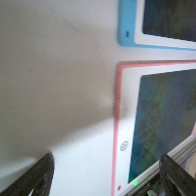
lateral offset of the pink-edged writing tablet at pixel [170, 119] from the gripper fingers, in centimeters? 11.3 centimeters to the right
